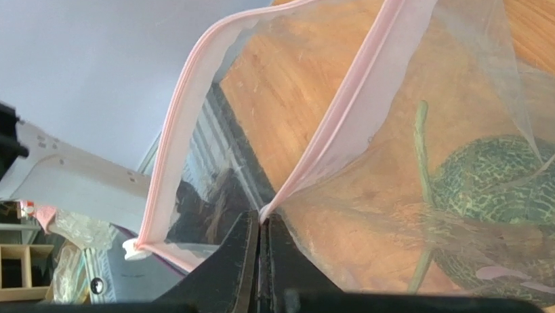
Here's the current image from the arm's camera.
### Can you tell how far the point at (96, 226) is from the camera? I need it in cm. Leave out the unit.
87.5

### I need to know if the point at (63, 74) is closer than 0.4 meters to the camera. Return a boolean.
False

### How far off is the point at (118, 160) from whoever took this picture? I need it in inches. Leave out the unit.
33.9

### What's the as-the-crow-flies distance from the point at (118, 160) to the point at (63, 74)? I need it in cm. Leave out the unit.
22.6

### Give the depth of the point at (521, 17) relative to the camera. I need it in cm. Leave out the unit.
40.3

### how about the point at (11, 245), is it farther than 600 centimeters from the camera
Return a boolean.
False

